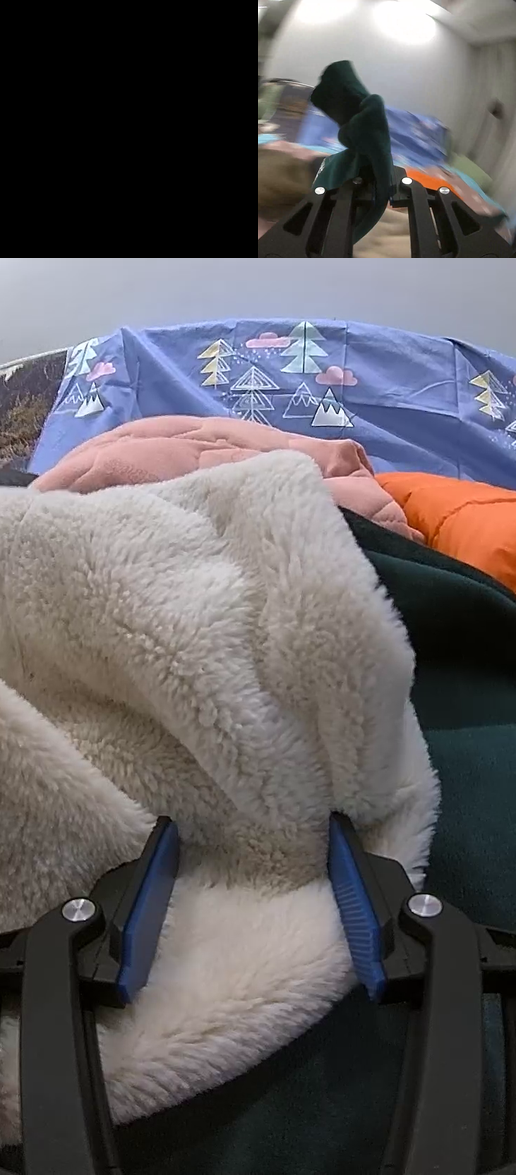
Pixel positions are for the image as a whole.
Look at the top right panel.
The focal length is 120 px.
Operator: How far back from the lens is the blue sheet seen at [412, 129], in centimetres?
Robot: 117.7
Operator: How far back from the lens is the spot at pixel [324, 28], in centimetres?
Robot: 97.5
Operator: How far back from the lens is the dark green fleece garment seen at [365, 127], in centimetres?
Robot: 8.8
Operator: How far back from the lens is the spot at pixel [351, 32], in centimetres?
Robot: 104.7
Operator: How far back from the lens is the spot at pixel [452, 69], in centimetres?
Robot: 137.9
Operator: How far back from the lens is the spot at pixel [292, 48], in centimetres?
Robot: 96.2
